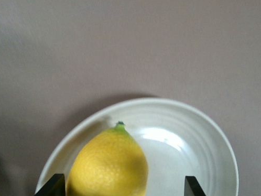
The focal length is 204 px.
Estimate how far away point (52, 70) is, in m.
0.17
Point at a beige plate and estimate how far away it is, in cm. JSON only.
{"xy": [188, 143], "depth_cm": 20.2}
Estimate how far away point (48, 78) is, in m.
0.17
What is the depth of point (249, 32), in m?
0.22
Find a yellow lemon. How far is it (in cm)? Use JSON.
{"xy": [107, 179], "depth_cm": 13.6}
